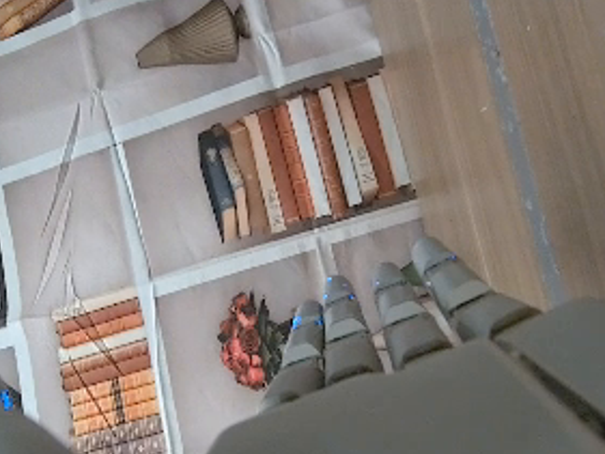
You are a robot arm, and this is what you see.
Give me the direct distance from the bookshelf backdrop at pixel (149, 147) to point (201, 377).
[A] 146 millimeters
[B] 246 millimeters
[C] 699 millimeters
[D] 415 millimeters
[B] 246 millimeters
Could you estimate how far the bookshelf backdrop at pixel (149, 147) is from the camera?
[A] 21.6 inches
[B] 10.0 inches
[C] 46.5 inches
[A] 21.6 inches
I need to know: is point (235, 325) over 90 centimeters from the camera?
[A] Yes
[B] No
[B] No
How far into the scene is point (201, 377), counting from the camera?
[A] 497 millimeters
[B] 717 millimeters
[A] 497 millimeters
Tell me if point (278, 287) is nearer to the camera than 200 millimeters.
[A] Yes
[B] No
[B] No
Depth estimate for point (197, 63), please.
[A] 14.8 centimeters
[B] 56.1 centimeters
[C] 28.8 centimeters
[B] 56.1 centimeters
